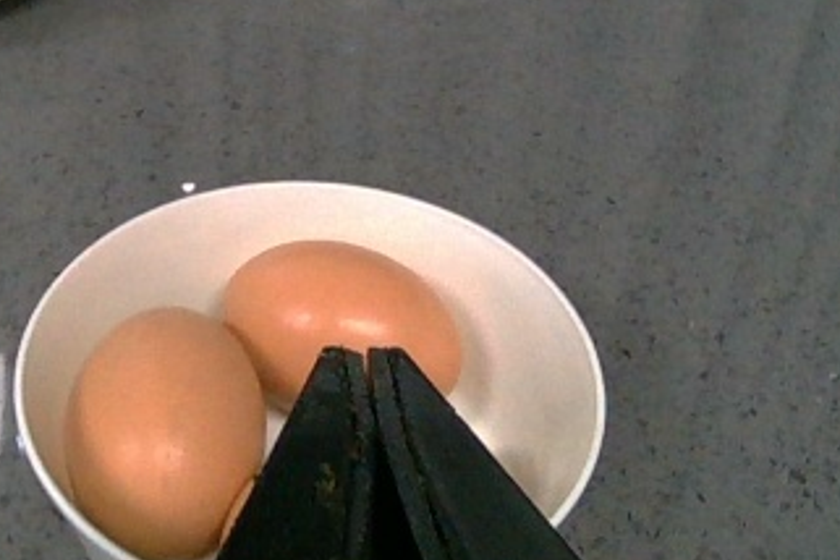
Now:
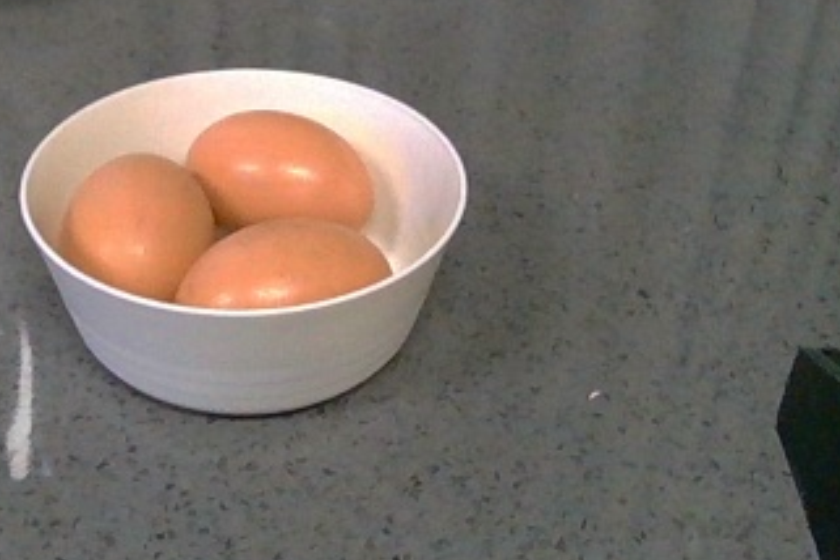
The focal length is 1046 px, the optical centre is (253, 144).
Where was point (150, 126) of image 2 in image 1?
[174, 265]
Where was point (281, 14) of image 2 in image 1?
[310, 58]
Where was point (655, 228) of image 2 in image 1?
[794, 372]
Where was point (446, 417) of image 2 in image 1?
out of view
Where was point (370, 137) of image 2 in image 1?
[454, 276]
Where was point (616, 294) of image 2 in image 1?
[762, 476]
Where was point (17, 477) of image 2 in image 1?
out of view
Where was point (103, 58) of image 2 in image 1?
[104, 120]
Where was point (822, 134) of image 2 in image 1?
out of view
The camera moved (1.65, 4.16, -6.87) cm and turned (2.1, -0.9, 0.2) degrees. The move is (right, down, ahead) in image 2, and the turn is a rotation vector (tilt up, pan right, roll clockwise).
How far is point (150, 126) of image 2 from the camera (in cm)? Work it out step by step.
In image 1: (174, 265)
Lens distortion: small
Without the rotation = (174, 265) rotated by (-2.1, 0.9, -0.2) degrees = (191, 304)
Parallax in y = 304 - 126 = 178 px
Pixels from centre = 304 - 144 = 160 px
Depth = (focal length * move down - pixels from centre * move ahead) / parallax = (1046 * 4.16 - 160 * (-6.87)) / 178 = (4351.36 - (-1099.2)) / 178 = 5450.56 / 178 = 30.6 cm
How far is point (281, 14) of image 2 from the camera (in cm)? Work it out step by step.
In image 1: (310, 58)
Lens distortion: small
Without the rotation = (310, 58) rotated by (-2.1, 0.9, -0.2) degrees = (326, 96)
Parallax in y = 96 - 14 = 82 px
Pixels from centre = 96 - 144 = -48 px
Depth = (focal length * move down - pixels from centre * move ahead) / parallax = (1046 * 4.16 - (-48) * (-6.87)) / 82 = (4351.36 - 329.76) / 82 = 4021.6 / 82 = 49.0 cm
